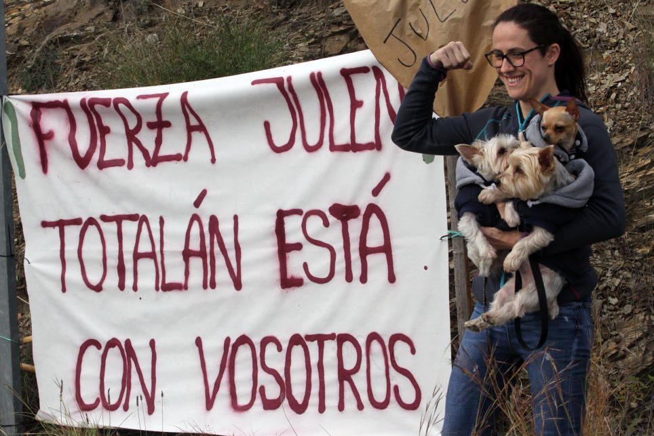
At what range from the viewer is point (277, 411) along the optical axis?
149 inches

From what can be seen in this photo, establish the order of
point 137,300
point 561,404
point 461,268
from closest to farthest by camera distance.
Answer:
point 561,404 < point 461,268 < point 137,300

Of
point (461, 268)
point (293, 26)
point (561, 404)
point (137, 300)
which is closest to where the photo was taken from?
point (561, 404)

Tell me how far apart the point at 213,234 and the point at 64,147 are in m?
1.09

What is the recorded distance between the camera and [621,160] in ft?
14.2

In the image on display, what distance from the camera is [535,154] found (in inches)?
82.3

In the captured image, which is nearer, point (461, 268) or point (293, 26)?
point (461, 268)

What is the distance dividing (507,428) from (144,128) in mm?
2408

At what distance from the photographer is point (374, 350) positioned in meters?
3.58

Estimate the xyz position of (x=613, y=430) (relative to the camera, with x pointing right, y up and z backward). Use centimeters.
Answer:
(105, -78, -278)

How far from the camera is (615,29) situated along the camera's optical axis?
4.98 metres

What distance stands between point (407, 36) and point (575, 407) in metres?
1.69

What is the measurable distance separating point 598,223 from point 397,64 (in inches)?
54.0

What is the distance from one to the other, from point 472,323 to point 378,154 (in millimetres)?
1461

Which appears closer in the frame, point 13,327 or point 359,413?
point 359,413

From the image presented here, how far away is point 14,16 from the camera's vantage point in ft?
23.4

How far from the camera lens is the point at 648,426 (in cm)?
332

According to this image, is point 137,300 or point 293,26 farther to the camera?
point 293,26

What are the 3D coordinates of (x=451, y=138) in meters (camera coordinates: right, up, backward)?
(0.43, 0.27, -2.61)

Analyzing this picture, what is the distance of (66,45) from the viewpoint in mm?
6652

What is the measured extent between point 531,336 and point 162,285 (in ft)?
7.57

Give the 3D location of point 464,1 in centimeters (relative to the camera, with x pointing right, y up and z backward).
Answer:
(55, 87, -303)

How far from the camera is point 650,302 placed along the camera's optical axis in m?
3.82
